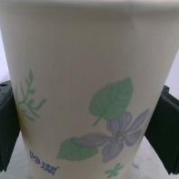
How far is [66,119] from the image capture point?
0.066 m

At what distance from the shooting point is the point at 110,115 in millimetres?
67

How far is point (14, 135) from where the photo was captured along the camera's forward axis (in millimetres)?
85

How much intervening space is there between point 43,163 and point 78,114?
32mm

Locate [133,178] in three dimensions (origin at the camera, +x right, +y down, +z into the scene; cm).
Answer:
(2.5, 5.2, 11.9)

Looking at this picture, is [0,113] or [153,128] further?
[153,128]

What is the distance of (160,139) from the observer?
0.090 metres

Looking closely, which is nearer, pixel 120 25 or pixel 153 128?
pixel 120 25

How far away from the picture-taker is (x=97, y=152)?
75 millimetres

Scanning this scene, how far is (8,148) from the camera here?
7.9cm

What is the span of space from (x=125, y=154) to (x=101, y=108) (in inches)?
1.18

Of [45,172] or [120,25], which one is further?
[45,172]

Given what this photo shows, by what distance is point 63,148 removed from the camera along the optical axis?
2.89 inches

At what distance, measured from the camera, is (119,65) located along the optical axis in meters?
0.058

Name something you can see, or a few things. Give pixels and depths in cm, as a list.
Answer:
- paper cup [92,87]: 6.1 cm

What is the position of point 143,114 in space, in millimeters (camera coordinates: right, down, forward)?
(20, 9, 76)

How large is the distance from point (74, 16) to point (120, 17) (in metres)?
0.012
